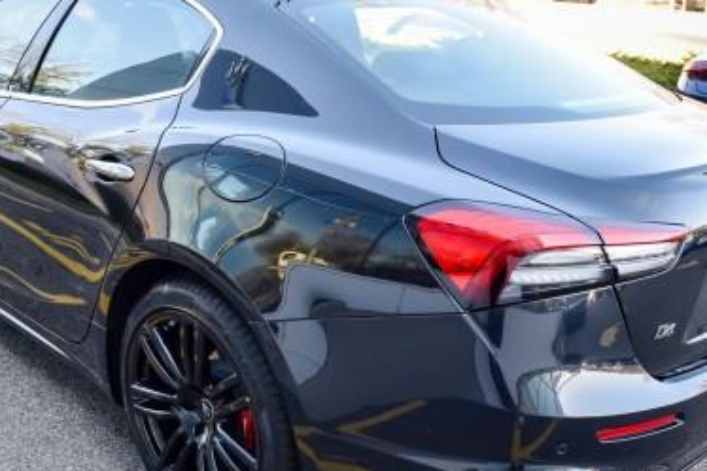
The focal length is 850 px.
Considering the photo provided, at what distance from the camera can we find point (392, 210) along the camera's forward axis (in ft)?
6.03

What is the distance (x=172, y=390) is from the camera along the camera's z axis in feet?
7.89

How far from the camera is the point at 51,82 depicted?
9.44 ft

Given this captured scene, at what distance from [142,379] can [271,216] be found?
82 centimetres

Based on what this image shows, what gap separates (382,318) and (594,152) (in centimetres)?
65

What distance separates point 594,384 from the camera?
70.3 inches

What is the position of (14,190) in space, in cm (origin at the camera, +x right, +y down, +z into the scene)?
(-116, -15, 286)

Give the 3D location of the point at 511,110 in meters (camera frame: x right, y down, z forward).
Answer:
(0.41, -0.33, 2.29)

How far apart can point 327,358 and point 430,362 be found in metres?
0.25

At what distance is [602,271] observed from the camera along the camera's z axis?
5.76 ft

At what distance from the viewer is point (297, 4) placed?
2.45 m

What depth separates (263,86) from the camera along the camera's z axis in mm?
2278

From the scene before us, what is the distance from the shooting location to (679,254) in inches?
73.5

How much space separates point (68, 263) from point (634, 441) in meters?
1.76

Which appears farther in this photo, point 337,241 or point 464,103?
point 464,103

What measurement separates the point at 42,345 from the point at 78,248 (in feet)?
1.71

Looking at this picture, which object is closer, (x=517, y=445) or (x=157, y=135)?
(x=517, y=445)

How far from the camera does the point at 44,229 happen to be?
2.74m

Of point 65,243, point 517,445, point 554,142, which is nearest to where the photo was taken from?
point 517,445

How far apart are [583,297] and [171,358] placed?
1.18 metres

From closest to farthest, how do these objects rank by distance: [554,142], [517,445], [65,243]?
1. [517,445]
2. [554,142]
3. [65,243]

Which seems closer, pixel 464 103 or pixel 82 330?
pixel 464 103

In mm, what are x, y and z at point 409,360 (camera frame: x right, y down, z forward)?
(117, 265, 1810)
